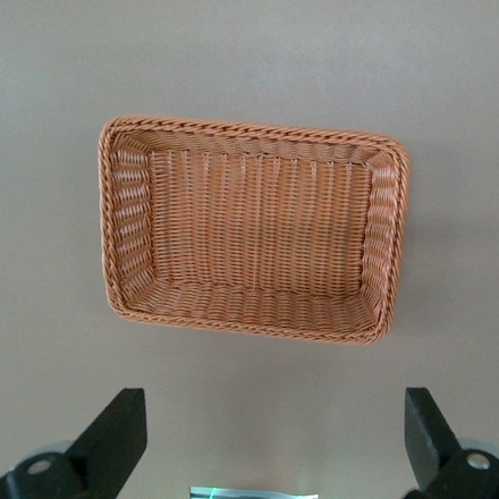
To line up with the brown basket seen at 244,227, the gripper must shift left.
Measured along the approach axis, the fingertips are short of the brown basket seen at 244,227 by 16 inches.
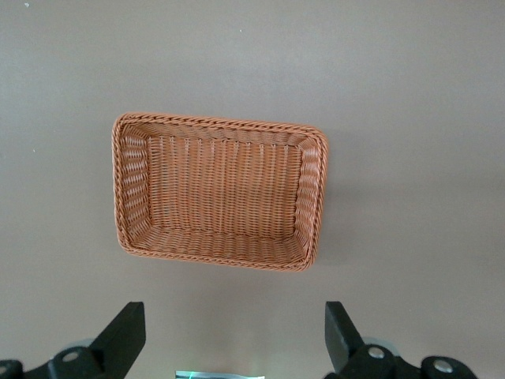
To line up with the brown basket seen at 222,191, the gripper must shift left.
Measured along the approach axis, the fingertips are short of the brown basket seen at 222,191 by 16 inches.
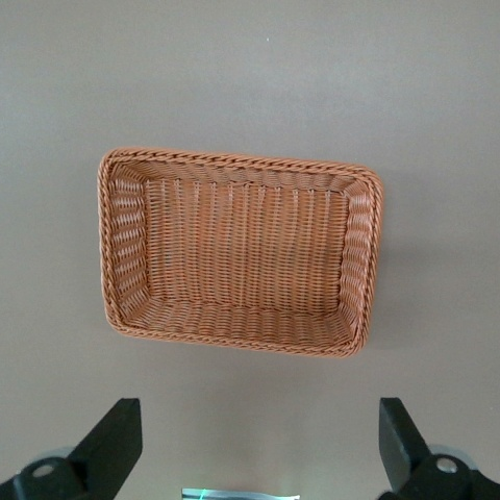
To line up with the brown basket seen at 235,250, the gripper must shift left.
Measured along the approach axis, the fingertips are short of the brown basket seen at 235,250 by 16 inches.
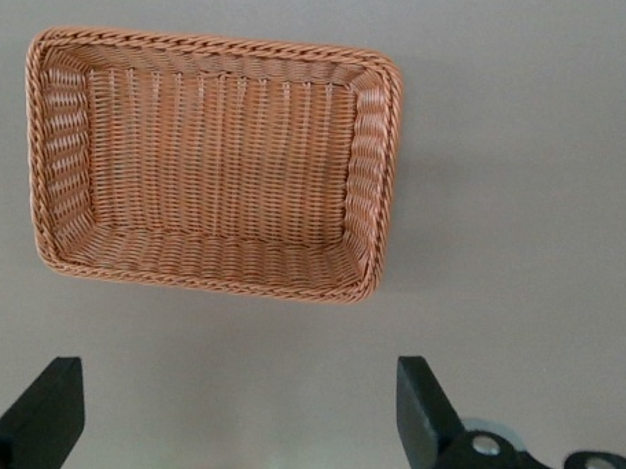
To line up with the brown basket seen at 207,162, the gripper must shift left.
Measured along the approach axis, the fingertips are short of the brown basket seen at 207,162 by 16 inches.
